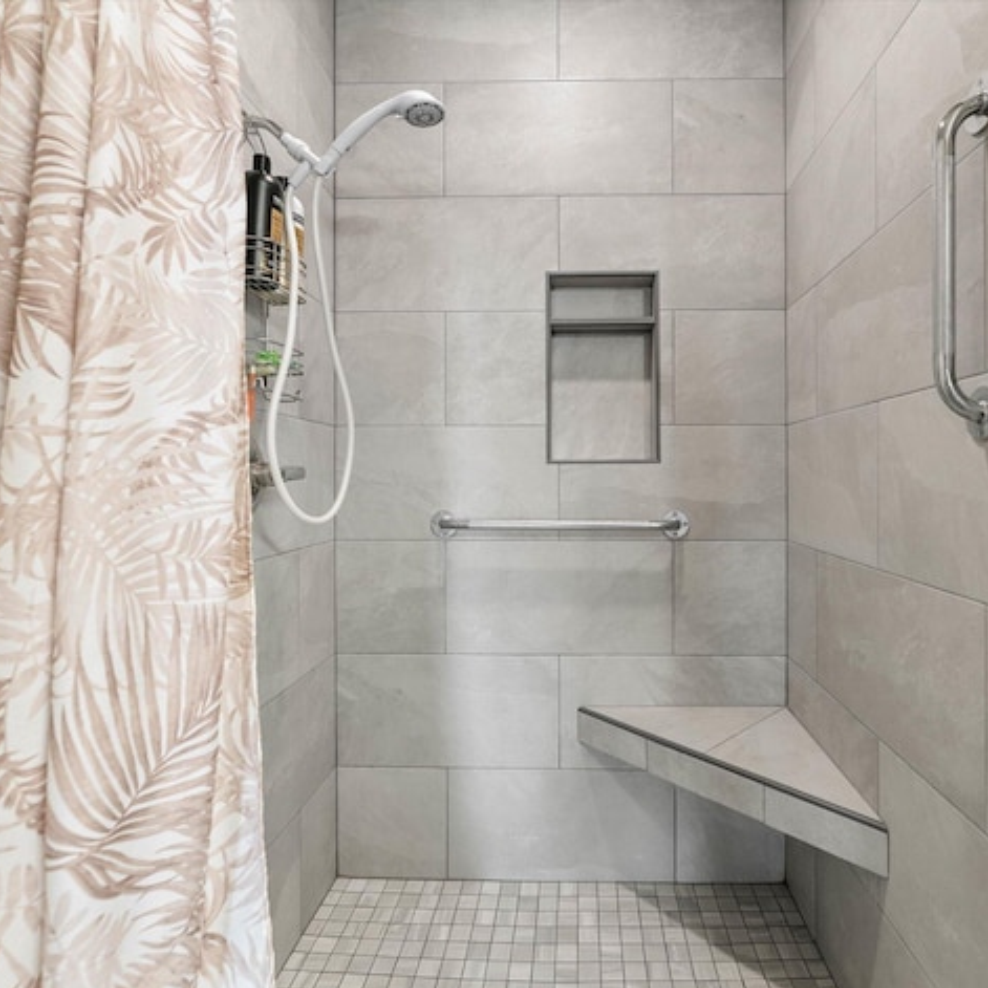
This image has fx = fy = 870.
whether the shampoo bottle seen at (259, 221) is farther from the viewer than the horizontal grab bar seen at (456, 525)
(Y/N)
N
Calculate the distance from the horizontal grab bar seen at (456, 525) to the shampoo bottle seen at (259, 221).
3.0 ft
Range to the built-in shower bench?
6.2 ft
Tell me if the vertical grab bar seen at (947, 256) is nearer to the camera than 2 ft. (Y/N)
N
I'd like to know which is nearer the camera: the surface at (120, 1) or the surface at (770, 403).
the surface at (120, 1)
